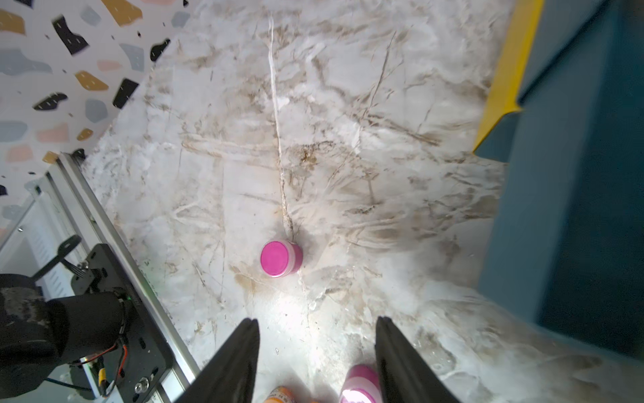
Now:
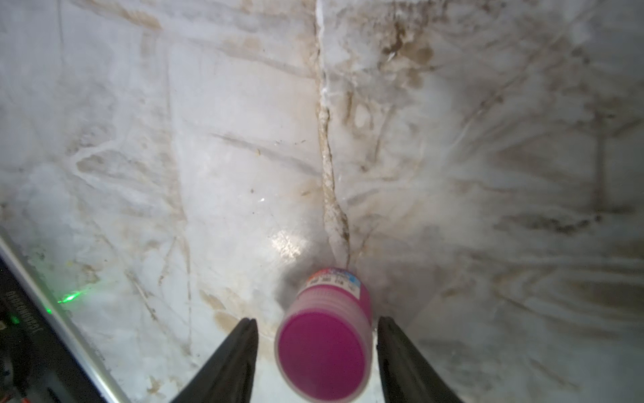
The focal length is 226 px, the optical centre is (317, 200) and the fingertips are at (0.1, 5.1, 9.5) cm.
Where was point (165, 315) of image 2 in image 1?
[210, 282]
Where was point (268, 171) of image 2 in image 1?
[261, 205]
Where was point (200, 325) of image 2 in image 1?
[227, 284]
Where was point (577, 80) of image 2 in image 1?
[359, 164]
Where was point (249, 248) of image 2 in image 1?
[253, 239]
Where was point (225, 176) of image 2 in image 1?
[244, 210]
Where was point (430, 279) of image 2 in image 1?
[323, 240]
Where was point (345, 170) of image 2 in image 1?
[290, 201]
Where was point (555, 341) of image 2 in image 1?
[370, 257]
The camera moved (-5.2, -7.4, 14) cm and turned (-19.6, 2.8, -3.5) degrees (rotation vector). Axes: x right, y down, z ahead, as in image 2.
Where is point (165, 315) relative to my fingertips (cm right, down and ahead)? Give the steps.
Same point in image 1: (210, 282)
Lens distortion: small
With the camera's turn undone = (210, 282) rotated by (19.6, -2.8, 3.5) degrees = (200, 196)
Shift in y = 196 − 315 = -119 px
Pixels from centre = 196 − 200 = -4 px
Depth = (focal length × move down − pixels from centre × move ahead) ÷ shift = (226 × (-7.4) − (-4) × 14) ÷ (-119) = (-1672.4 − (-56)) ÷ (-119) = -1616.4 ÷ (-119) = 13.6 cm
Right of the camera ≈ -9.2 cm
Down from the camera ≈ 6.4 cm
From the fingertips = (right, down, depth) − fingertips = (-9.2, 6.4, 13.6) − (0.1, 5.1, 9.5) = (-9.3, 1.3, 4.1) cm
If I closed now, would that point be between the fingertips? no
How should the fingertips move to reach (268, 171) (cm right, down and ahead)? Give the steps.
Same point in image 1: (261, 205)
Lens distortion: small
With the camera's turn undone = (261, 205) rotated by (19.6, -2.8, 3.5) degrees = (248, 120)
Shift in y = 120 − 171 = -51 px
Pixels from centre = 120 − 200 = -80 px
Depth = (focal length × move down − pixels from centre × move ahead) ÷ shift = (226 × (-7.4) − (-80) × 14) ÷ (-51) = (-1672.4 − (-1120)) ÷ (-51) = -552.4 ÷ (-51) = 10.8 cm
Right of the camera = (x − centre x) × depth ÷ focal length = (268 − 317) × 10.8 ÷ 226 = -2.3 cm
Down from the camera = (y − centre y) × depth ÷ focal length = (171 − 200) × 10.8 ÷ 226 = -1.4 cm
From the fingertips = (right, down, depth) − fingertips = (-2.3, -1.4, 10.8) − (0.1, 5.1, 9.5) = (-2.4, -6.5, 1.3) cm
If I closed now, would that point be between the fingertips? no
